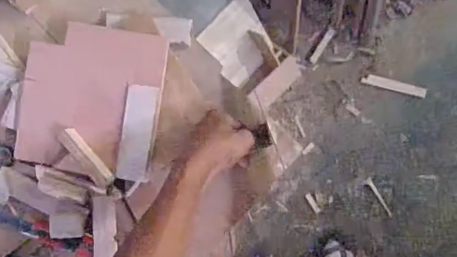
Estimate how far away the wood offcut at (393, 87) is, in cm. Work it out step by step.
Opposite edges: (362, 77), (426, 94)
Real size ≈ 20.6 cm
Apparent size = √((426 - 362)² + (94 - 77)²) = 66 px
Focal length ≈ 440 px
Distance = focal length × real size / apparent size = 440 × 20.6 / 66 = 137.3 cm
